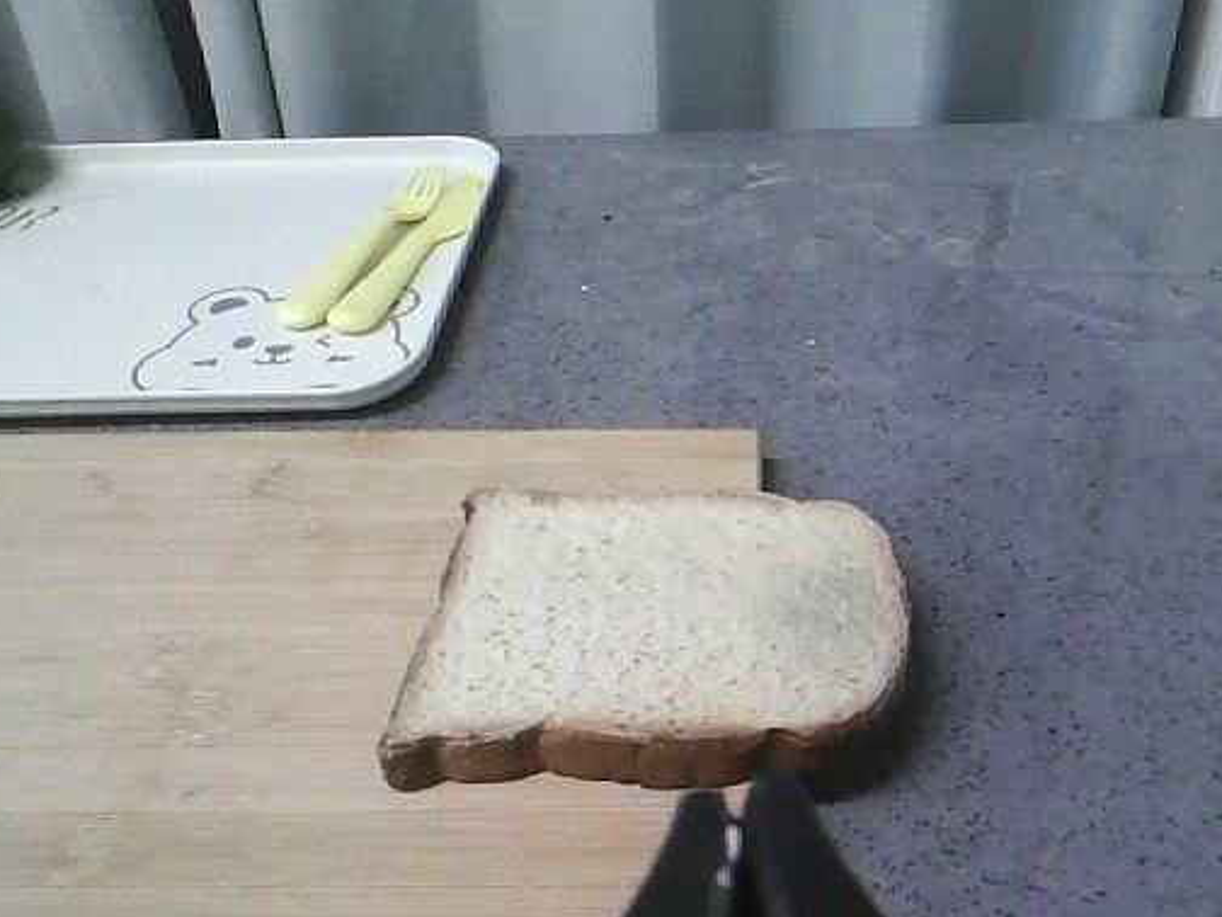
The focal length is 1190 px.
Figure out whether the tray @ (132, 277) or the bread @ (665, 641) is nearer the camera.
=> the bread
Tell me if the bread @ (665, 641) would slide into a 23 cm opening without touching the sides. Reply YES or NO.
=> YES
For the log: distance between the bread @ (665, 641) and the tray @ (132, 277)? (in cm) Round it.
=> approximately 39 cm
